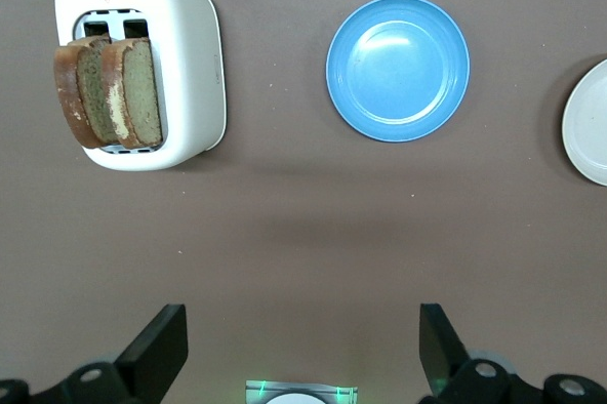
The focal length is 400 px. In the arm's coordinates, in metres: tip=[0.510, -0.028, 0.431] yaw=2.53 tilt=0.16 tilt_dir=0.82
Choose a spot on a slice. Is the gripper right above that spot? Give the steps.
Slice: at (128, 76)
Where the gripper would land: (328, 132)
Offset right in the picture ≈ -0.177 m
Offset up in the picture ≈ 0.092 m
Picture right, in the arm's axes = (cos(yaw), sin(yaw)) = (cos(2.53), sin(2.53)) = (-0.819, 0.574)
Picture up, in the arm's axes = (-sin(yaw), cos(yaw)) = (-0.574, -0.819)
Move = offset right · picture right + offset up · picture up = -0.177 · (-0.819, 0.574) + 0.092 · (-0.574, -0.819) = (0.092, -0.177) m
Target = tip + move = (0.510, -0.028) + (0.092, -0.177) = (0.602, -0.205) m
Length of the move = √(0.092² + (-0.177)²) = 0.199 m
Lined up (within 0.02 m)? 0.199 ≥ 0.02, so no
